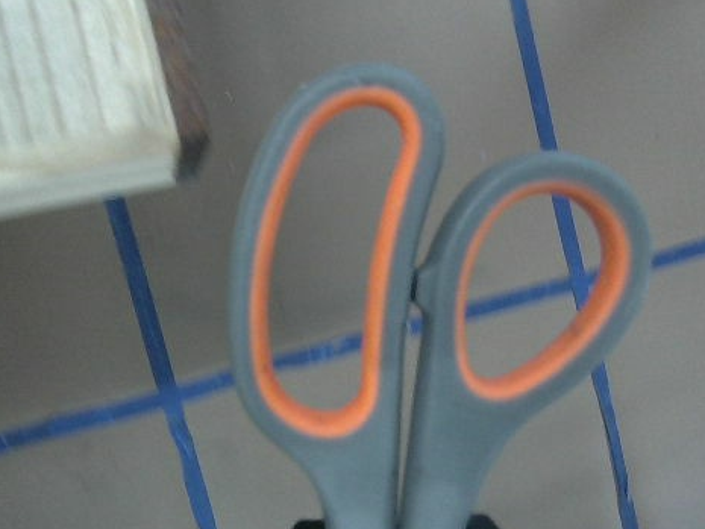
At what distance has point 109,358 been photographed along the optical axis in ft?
1.181

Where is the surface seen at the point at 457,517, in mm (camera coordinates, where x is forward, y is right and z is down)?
(131, 20, 48)

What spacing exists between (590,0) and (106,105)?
0.960 feet

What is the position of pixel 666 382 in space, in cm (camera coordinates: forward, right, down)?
(42.5, 18.8, 7.1)

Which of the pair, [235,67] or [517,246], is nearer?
[235,67]

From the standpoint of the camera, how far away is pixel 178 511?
14.46 inches

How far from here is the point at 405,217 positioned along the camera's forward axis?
0.130 m

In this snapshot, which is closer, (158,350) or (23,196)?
(23,196)

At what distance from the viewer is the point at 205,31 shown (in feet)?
1.211

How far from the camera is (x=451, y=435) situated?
13.0 cm

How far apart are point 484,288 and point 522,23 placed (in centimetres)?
15.0

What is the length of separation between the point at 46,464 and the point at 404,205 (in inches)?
11.85

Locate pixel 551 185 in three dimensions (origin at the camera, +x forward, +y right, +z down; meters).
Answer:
(0.133, 0.037, -0.015)

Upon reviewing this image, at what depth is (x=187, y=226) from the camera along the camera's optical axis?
0.368 meters

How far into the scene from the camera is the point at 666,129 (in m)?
0.422

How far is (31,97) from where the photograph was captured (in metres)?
0.238

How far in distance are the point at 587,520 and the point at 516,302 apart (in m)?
0.139

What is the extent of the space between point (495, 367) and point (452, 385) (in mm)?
283

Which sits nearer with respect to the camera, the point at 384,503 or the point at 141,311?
the point at 384,503

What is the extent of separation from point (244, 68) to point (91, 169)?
0.189 meters

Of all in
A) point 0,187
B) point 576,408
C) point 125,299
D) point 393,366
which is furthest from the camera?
point 576,408

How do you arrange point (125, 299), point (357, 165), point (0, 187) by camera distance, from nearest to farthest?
point (0, 187) < point (125, 299) < point (357, 165)

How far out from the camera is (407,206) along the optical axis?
0.427 feet
